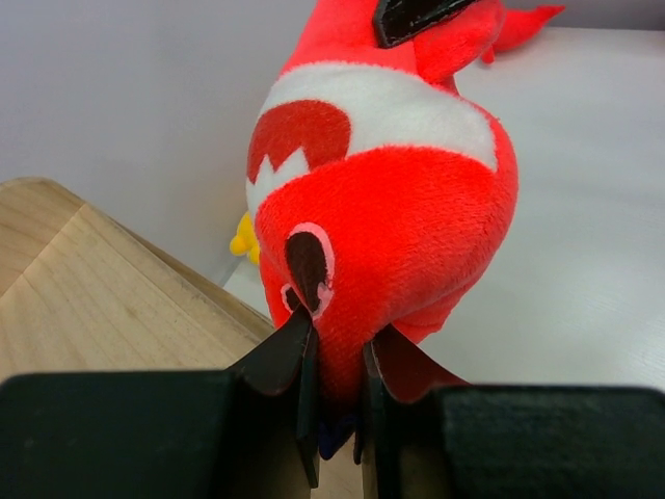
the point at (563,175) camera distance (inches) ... 25.5
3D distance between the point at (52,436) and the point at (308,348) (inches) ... 2.5
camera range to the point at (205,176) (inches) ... 28.6
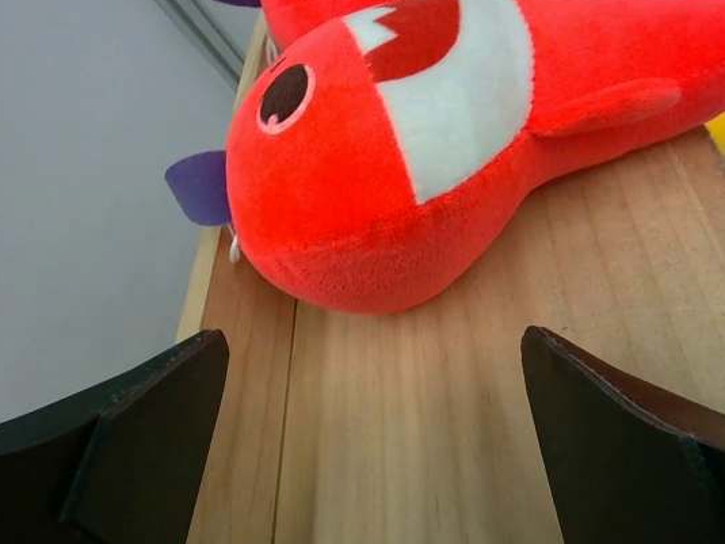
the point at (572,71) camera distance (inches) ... 6.6
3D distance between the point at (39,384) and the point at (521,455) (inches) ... 13.0
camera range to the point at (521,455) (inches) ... 6.7
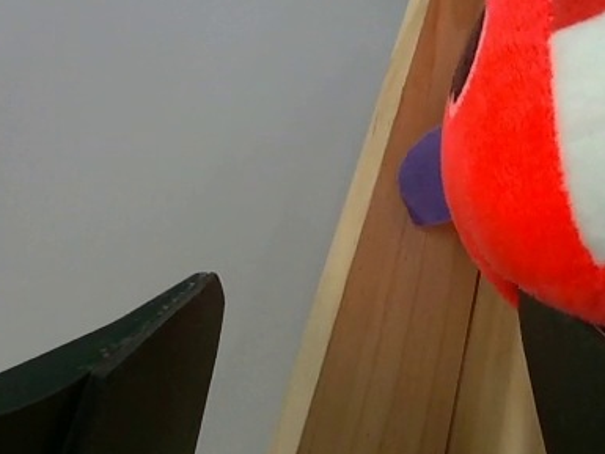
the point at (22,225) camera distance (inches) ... 13.0
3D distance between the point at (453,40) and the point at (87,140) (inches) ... 8.9
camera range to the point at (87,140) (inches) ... 14.1
